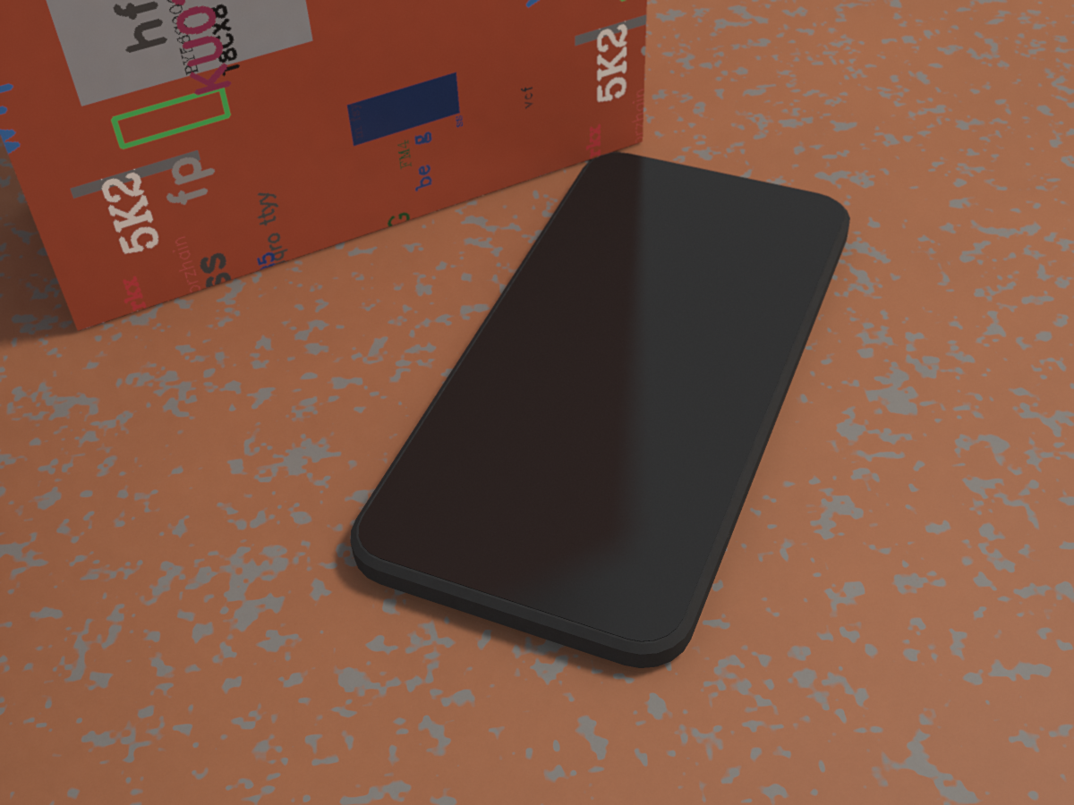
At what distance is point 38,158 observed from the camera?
0.989 ft

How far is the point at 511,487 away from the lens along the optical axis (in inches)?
11.23

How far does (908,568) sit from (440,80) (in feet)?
0.564

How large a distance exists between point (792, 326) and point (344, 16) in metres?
0.133

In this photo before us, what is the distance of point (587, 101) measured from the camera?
1.207 ft

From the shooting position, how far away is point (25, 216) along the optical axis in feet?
1.226

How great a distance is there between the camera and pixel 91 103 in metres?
0.299

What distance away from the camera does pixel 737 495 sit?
283 mm

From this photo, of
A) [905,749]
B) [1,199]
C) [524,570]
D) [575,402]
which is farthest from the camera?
[1,199]

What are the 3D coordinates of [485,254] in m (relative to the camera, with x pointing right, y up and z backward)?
(-0.014, 0.041, -0.355)

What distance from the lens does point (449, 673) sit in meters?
0.262

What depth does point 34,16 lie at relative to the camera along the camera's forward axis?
0.918 ft

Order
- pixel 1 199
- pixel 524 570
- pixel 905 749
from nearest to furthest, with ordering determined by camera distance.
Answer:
pixel 905 749
pixel 524 570
pixel 1 199

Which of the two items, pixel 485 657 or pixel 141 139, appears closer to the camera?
pixel 485 657

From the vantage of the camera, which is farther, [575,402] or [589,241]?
[589,241]

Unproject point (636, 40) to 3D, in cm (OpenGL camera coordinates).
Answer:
(2.8, 10.2, -36.2)

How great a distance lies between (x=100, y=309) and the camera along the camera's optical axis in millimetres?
336

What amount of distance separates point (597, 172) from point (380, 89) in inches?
2.67

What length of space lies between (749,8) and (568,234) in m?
0.146

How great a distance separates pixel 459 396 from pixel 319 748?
91 millimetres

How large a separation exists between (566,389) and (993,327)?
0.112m

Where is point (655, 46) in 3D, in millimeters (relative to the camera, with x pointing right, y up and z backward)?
(39, 118, -427)

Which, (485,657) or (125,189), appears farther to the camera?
(125,189)
